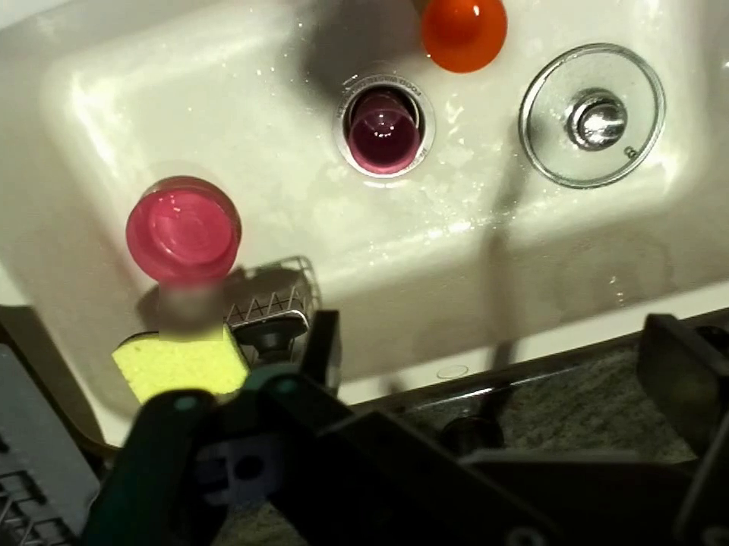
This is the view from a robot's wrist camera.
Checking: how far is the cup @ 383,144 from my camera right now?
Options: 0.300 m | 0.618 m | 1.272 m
0.618 m
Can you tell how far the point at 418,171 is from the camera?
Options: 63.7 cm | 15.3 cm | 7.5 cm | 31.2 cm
63.7 cm
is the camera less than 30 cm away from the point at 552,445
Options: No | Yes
No
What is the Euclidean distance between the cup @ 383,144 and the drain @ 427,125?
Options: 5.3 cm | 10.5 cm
5.3 cm
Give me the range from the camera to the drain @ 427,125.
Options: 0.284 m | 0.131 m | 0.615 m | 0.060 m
0.615 m
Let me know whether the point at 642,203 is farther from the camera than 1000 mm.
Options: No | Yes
No
